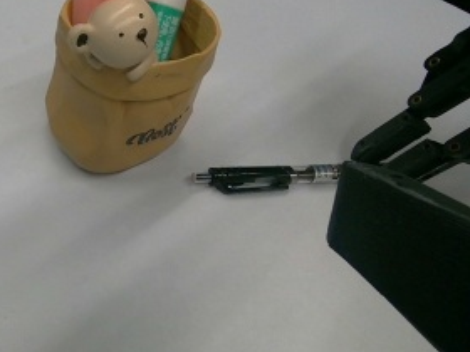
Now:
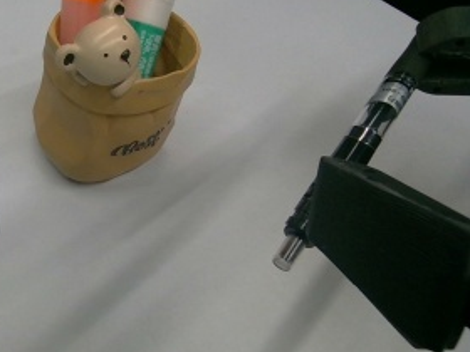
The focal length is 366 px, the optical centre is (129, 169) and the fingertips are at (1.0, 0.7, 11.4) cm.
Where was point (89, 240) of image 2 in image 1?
[103, 233]
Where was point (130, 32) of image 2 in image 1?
[146, 10]
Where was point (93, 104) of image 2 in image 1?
[107, 89]
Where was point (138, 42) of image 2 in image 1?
[155, 22]
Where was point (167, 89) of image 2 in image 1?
[184, 73]
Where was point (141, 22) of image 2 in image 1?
[158, 3]
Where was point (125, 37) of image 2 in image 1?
[141, 15]
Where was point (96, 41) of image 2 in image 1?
[111, 19]
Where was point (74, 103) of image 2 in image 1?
[88, 88]
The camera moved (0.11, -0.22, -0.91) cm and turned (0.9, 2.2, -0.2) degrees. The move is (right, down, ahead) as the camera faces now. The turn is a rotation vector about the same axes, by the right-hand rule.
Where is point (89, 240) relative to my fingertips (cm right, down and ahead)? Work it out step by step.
Same point in image 1: (103, 233)
Lens distortion: small
Without the rotation = (103, 233) rotated by (-0.9, -2.2, 0.2) degrees = (88, 239)
Parallax in x = 88 - 89 = -1 px, too small to triangulate
Depth by eye ~ 19.8 cm
Right of the camera = (x - centre x) * depth / focal length = (89 - 129) * 19.8 / 366 = -2.2 cm
Down from the camera = (y - centre y) * depth / focal length = (240 - 169) * 19.8 / 366 = 3.8 cm
From the fingertips = (right, down, depth) - fingertips = (-2.2, 3.8, 19.8) - (1.0, 0.7, 11.4) = (-3.2, 3.1, 8.4) cm
If I closed now, would that point be between the fingertips? no
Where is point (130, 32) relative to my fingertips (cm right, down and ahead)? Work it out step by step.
Same point in image 1: (146, 10)
Lens distortion: small
Without the rotation = (146, 10) rotated by (-0.9, -2.2, 0.2) degrees = (132, 17)
Parallax in y = 17 - 32 = -15 px
Pixels from centre = 17 - 169 = -152 px
Depth = (focal length * move down - pixels from centre * move ahead) / parallax = (366 * (-0.22) - (-152) * (-0.91)) / (-15) = (-80.52 - 138.32) / (-15) = -218.84 / (-15) = 14.6 cm
Right of the camera = (x - centre x) * depth / focal length = (130 - 129) * 14.6 / 366 = 0.0 cm
Down from the camera = (y - centre y) * depth / focal length = (32 - 169) * 14.6 / 366 = -5.5 cm
From the fingertips = (right, down, depth) - fingertips = (0.0, -5.5, 14.6) - (1.0, 0.7, 11.4) = (-1.0, -6.2, 3.2) cm
If I closed now, would that point be between the fingertips? no
